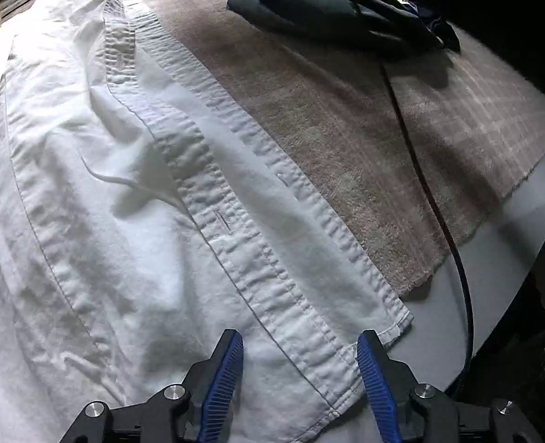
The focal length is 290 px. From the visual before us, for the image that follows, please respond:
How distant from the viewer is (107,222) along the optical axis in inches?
4.47

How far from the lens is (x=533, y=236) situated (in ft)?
0.58

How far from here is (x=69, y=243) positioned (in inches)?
4.25

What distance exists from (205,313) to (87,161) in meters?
0.10

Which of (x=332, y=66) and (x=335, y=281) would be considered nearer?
(x=335, y=281)

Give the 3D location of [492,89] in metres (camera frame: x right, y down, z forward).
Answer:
(0.278, -0.190, 0.263)

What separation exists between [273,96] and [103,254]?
13.0cm

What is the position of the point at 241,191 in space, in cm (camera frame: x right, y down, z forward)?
(-1.5, -1.4, 13.5)

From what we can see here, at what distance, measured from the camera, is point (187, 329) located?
0.10m

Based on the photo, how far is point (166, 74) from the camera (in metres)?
0.16

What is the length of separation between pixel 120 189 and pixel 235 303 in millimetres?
76

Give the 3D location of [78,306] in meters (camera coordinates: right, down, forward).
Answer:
(-0.087, 0.034, 0.101)

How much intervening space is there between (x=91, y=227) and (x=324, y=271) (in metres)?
0.11

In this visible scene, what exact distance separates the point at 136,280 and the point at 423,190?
166 mm

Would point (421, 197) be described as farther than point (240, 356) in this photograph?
Yes

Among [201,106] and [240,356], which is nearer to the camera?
[240,356]

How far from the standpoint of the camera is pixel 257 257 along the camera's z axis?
125 mm

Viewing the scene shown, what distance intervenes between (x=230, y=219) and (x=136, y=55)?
15.2 centimetres

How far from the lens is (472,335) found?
125 millimetres

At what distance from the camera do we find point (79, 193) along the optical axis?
0.12m

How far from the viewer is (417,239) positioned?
0.480ft
